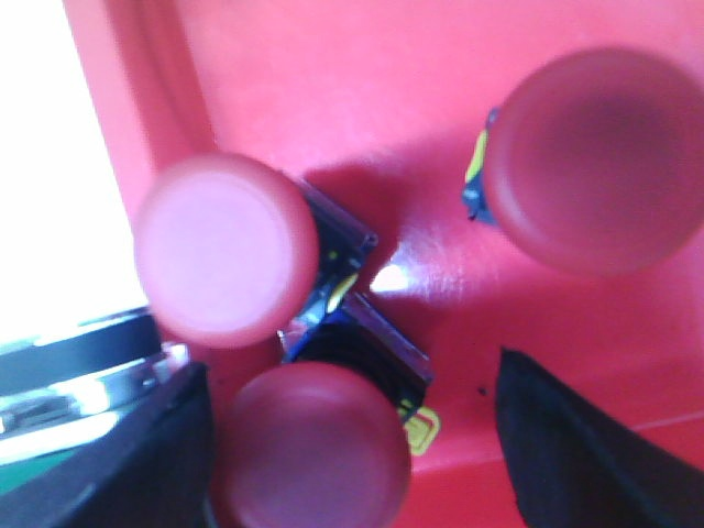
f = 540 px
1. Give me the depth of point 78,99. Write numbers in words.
twenty centimetres
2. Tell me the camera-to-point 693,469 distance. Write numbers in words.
seven centimetres
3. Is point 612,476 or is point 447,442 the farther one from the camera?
point 447,442
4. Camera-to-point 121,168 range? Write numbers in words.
sixteen centimetres
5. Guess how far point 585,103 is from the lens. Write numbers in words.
nine centimetres
